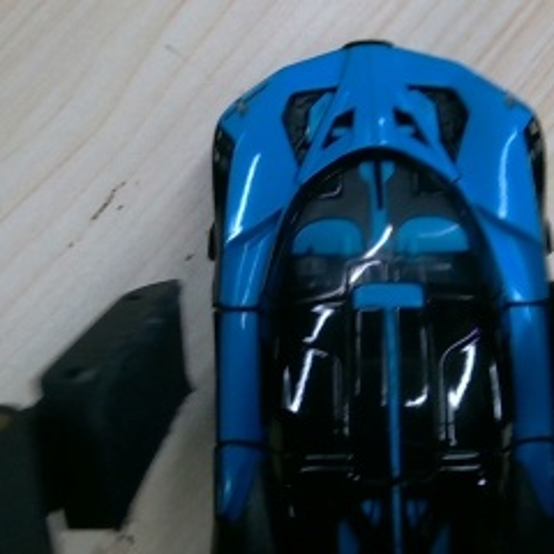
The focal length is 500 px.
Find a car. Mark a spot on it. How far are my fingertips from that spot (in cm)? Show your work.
Where the fingertips would meet: at (364, 305), depth ~ 11.2 cm
Car: at (382, 245), depth ~ 7.7 cm
Forward = object depth - fingertip depth = 7.7 - 11.2 = -3.5 cm
Right of the fingertips ~ -0.1 cm
Down from the fingertips ~ -1.1 cm
Total distance = sqrt(forward**2 + right**2 + down**2) = sqrt((-3.5)**2 + (-0.1)**2 + (-1.1)**2) = 3.7 cm
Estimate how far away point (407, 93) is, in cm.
8.3
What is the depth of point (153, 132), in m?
0.13
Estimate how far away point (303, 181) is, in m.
0.08
